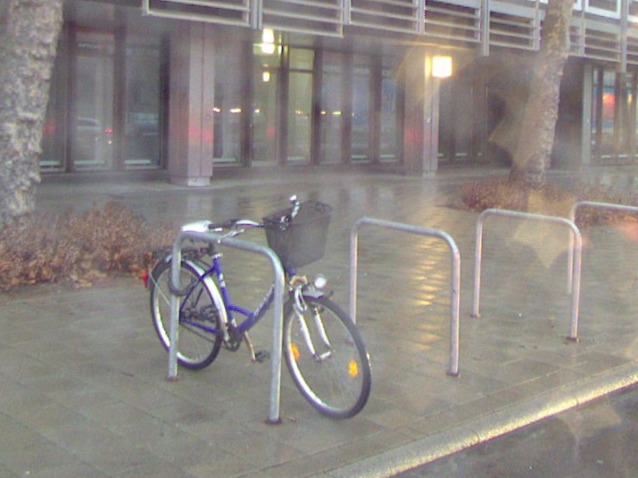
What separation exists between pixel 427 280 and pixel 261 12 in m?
8.51

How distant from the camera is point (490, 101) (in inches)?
1150

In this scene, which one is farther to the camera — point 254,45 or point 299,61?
point 299,61

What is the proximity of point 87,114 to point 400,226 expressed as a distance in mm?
9747

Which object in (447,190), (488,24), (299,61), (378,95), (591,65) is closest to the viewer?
(447,190)

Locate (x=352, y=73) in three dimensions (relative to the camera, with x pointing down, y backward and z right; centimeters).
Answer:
(-434, -2387, 91)

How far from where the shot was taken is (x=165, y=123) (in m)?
19.6

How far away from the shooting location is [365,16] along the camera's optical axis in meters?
19.4

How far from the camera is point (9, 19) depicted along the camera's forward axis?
26.7ft

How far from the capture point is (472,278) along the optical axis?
878cm

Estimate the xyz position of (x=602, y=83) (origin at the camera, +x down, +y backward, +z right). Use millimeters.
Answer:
(-4762, -28277, 8930)

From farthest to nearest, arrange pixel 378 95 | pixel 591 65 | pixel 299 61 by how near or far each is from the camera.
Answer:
1. pixel 591 65
2. pixel 378 95
3. pixel 299 61

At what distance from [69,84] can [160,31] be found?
2.87 metres

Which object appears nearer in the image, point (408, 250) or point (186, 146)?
point (408, 250)

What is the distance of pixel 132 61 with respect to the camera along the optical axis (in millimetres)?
22768

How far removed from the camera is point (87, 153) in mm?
19235

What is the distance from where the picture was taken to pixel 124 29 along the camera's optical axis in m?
18.3

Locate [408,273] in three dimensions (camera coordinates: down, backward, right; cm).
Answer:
(31, -884, 86)

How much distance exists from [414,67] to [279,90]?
135 inches

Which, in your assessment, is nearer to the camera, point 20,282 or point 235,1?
point 20,282

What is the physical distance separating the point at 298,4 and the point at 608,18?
44.4 ft

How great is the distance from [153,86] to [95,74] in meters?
4.04

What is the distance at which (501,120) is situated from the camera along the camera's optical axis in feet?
95.6
